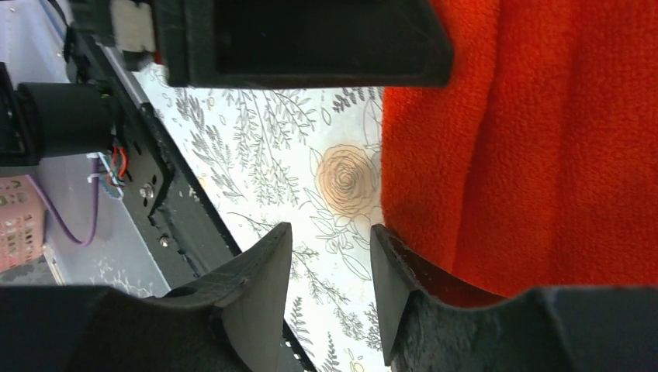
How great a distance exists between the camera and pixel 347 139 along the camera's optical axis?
0.568ft

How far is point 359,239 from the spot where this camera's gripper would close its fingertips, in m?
0.038

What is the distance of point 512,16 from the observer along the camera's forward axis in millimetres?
111

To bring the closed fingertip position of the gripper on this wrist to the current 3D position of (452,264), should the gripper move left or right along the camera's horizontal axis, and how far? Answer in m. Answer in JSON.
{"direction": "right", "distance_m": 0.053}

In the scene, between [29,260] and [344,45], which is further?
[29,260]

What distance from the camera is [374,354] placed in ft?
0.636

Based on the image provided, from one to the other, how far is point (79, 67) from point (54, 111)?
3.39 inches

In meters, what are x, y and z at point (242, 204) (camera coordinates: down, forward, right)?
(0.010, 0.237, -0.063)

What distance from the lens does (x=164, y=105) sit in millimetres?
271

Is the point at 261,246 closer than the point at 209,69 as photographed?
No

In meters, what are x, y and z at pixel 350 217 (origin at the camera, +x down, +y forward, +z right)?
(0.015, 0.183, 0.010)

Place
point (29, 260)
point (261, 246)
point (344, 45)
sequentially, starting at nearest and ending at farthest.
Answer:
point (344, 45) < point (261, 246) < point (29, 260)

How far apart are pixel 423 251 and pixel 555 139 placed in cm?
6.4

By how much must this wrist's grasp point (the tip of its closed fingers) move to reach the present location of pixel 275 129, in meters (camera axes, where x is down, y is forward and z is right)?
(-0.054, 0.053, -0.033)

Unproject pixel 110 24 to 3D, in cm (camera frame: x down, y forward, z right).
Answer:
(-3.2, 6.3, -4.2)

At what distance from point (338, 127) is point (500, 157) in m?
0.080

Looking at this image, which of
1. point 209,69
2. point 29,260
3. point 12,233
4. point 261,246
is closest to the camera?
point 209,69

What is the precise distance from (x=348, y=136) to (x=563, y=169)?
9.4 centimetres

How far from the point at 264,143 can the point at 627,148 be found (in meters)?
0.173

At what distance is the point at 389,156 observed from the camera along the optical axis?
138 millimetres

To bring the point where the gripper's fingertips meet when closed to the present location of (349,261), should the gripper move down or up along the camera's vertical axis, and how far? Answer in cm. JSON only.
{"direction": "down", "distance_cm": 2.3}

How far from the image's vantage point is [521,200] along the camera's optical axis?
0.125 m

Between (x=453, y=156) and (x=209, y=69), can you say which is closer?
(x=209, y=69)

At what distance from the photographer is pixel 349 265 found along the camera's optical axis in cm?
19.0

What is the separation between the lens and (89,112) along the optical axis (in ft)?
0.929

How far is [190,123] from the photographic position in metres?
0.254

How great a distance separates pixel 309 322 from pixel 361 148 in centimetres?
12.4
